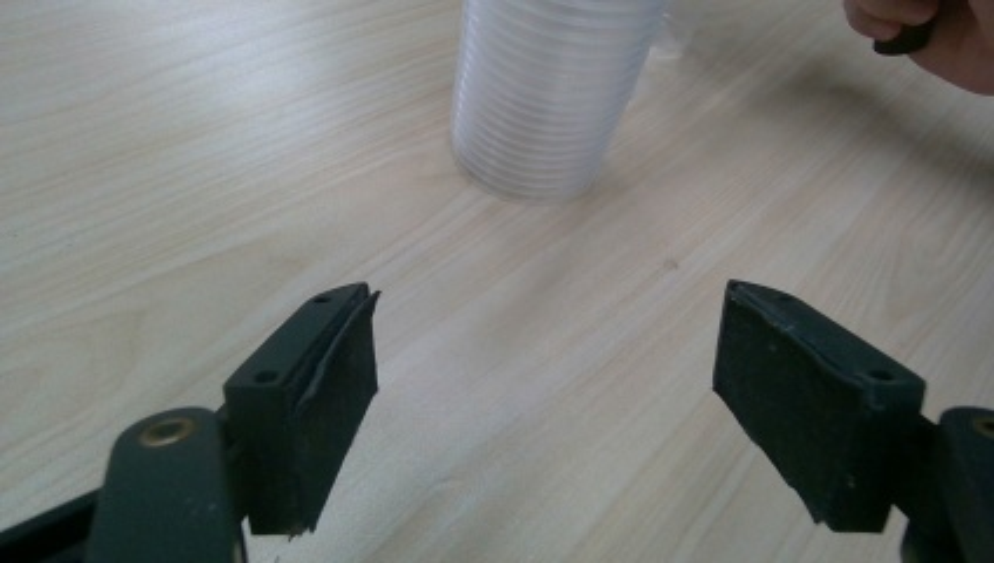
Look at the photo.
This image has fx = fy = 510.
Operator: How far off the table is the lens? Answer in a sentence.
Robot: The camera is at 0.163 m.
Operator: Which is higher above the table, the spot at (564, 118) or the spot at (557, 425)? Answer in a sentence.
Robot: The spot at (564, 118) is higher.
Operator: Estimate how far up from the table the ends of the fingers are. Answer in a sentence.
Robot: The drop is 0.066 m.
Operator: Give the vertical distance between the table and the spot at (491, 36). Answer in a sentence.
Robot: Its height is 0.066 m.
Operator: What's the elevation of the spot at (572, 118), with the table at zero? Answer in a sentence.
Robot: It's 0.044 m up.
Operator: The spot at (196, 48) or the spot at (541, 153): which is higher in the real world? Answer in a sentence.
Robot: It's the spot at (541, 153).
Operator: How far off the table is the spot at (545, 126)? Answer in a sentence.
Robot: It's 0.040 m up.
